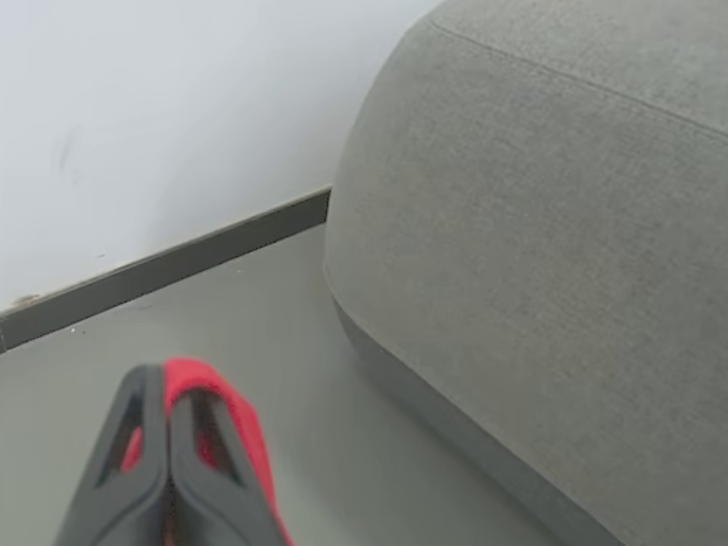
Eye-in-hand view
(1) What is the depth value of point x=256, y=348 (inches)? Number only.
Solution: 26.9
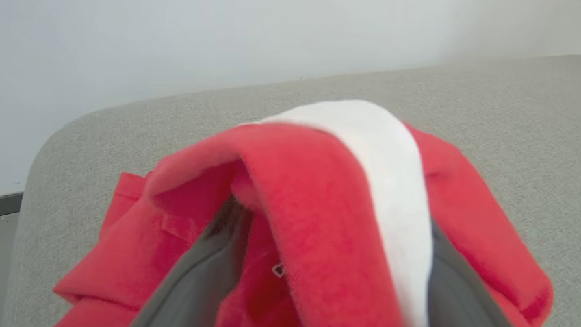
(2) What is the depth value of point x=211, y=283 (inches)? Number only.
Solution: 3.1
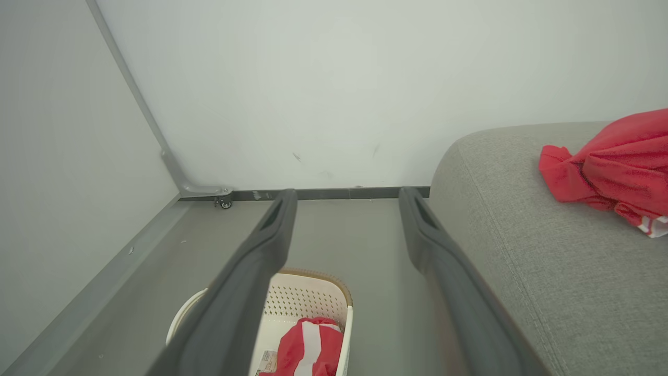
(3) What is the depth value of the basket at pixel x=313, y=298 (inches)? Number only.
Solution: 22.0
